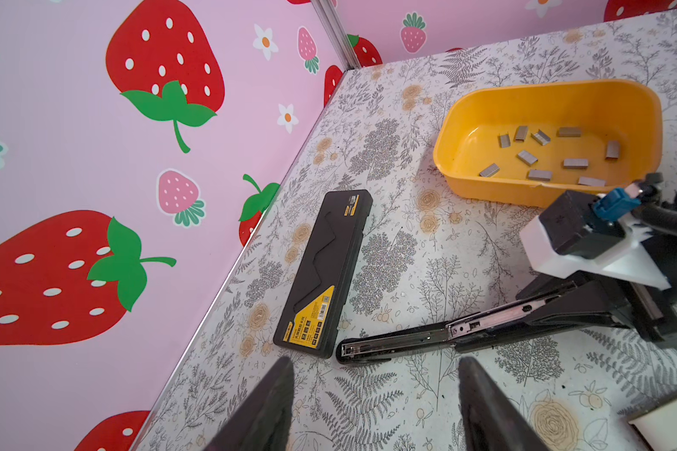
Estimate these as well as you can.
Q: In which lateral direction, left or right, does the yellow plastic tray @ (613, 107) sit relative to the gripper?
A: Right!
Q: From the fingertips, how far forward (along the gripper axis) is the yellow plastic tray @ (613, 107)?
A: About 0.32 m, forward only.
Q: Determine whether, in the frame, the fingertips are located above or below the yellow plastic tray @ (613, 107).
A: In the frame, the fingertips are below the yellow plastic tray @ (613, 107).
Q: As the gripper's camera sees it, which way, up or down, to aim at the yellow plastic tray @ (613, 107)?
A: Shift up.
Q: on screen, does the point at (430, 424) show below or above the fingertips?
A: In the photo, the point at (430, 424) is below the fingertips.
